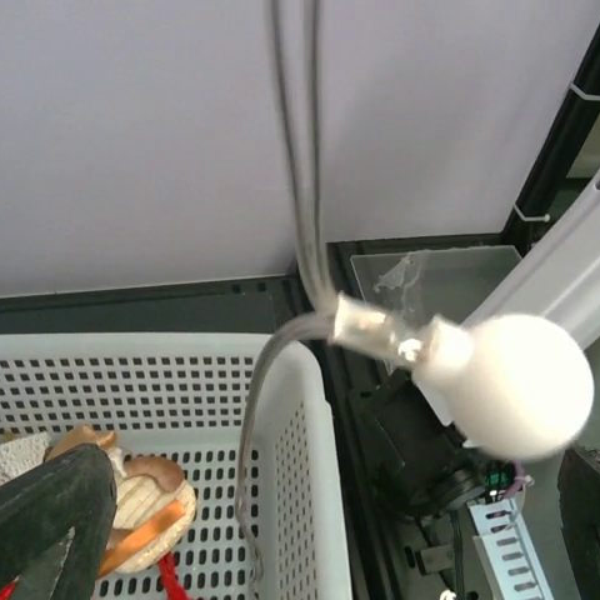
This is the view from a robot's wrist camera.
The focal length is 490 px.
- After going 60 cm forward, am I still short of the white basket at column 169, row 390? Write 1 for yes and 0 for no.
- 0
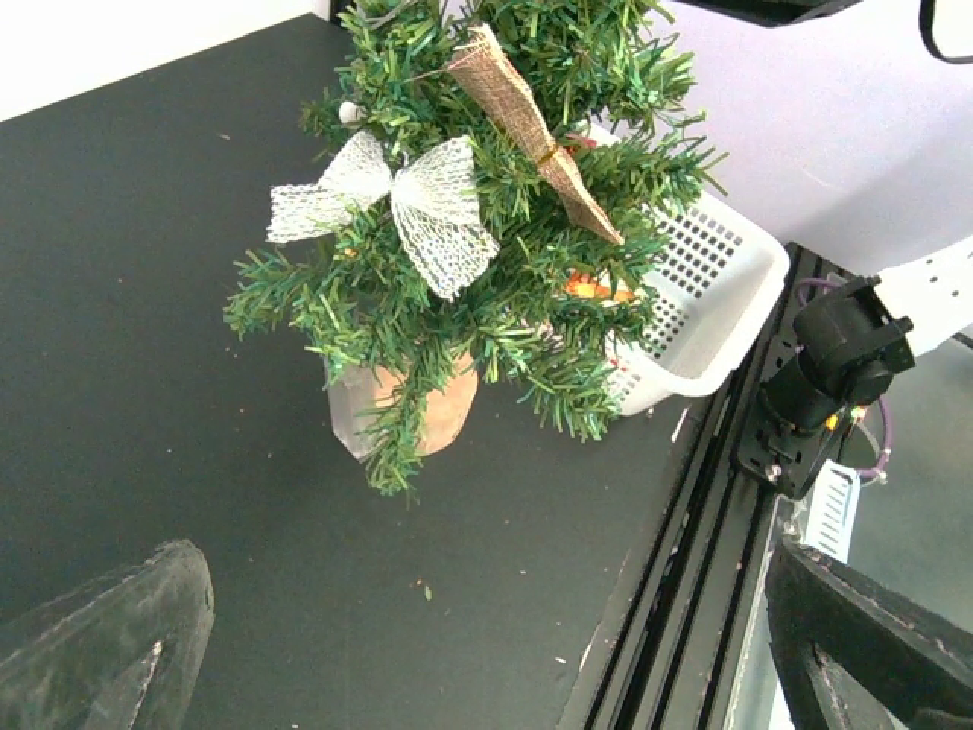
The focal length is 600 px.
- After going 7.4 cm forward, am I still short of the brown burlap ornament at column 481, row 67? Write 1 for yes and 0 for no.
- 1
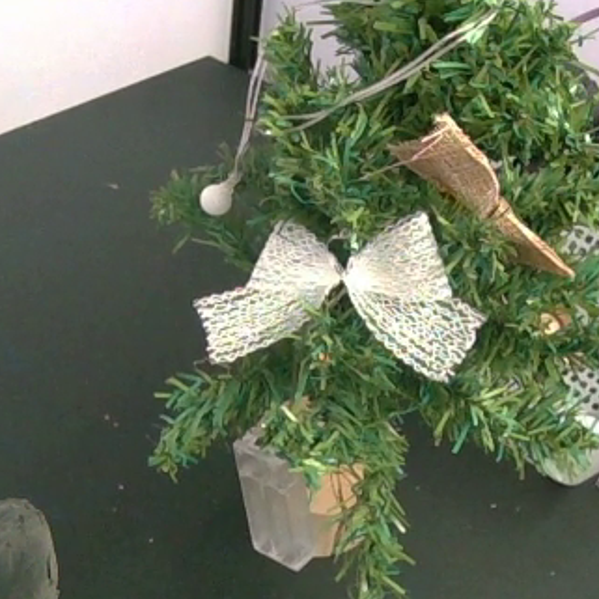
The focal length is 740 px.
- After going 18 cm forward, am I still short of the white bead at column 219, row 193? Write 1 for yes and 0 for no.
- 1
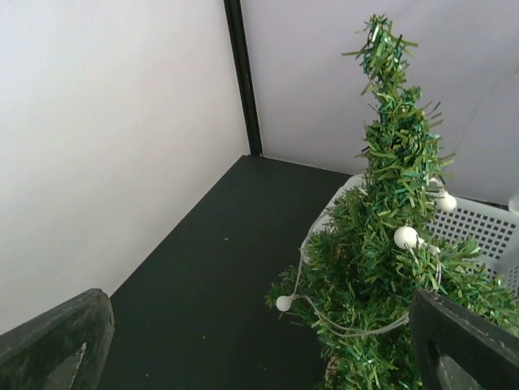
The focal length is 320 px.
- After going 20 cm forward, am I still short of the tree at column 375, row 252? Write 1 for yes and 0 for no.
- 0
